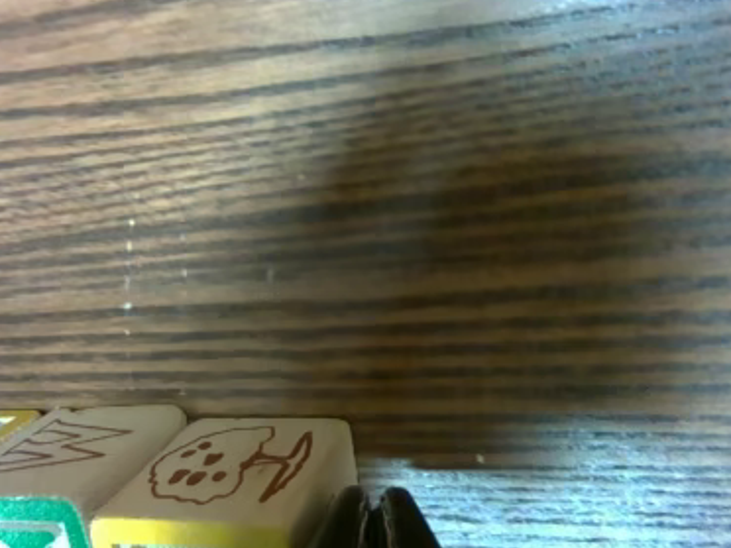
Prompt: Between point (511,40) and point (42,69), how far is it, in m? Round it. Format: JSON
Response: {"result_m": 0.07}

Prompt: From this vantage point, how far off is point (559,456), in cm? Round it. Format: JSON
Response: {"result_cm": 10}

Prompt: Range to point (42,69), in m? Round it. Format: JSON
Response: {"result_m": 0.10}

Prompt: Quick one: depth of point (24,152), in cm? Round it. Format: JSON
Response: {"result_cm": 11}

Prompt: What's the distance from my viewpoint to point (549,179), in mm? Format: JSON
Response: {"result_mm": 91}

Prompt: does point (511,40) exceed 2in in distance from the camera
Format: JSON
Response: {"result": true}

